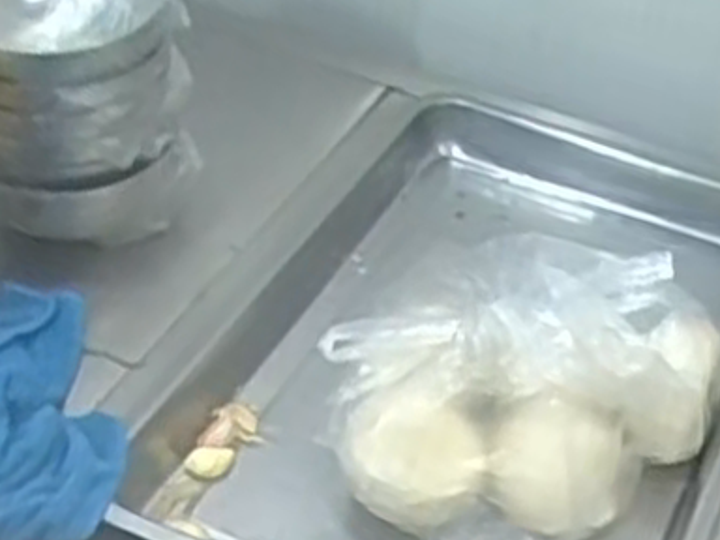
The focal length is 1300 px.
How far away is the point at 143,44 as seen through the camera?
0.839 meters

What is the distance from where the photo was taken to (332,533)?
81.4 cm

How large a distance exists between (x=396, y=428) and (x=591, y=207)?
0.378 metres

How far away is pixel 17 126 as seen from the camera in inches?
33.47

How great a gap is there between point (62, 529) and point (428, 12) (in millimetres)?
719

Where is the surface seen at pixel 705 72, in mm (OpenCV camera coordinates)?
(338, -194, 1240)

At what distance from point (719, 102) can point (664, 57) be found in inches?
3.41

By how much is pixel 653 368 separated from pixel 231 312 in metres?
0.322

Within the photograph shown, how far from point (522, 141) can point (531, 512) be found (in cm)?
41.2

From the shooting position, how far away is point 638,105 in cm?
129.5

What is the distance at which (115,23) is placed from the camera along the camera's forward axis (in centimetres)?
89.1

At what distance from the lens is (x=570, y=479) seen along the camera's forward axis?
78.0cm

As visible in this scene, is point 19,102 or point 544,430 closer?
point 544,430

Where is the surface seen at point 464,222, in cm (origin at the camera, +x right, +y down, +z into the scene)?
(8.7, -4.0, 107.0)

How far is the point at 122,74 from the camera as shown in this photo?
837 mm

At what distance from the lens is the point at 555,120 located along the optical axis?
1114 mm

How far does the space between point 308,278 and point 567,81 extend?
439mm

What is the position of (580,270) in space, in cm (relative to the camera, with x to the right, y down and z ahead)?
(13.6, 0.1, 79.3)

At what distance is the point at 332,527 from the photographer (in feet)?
2.676
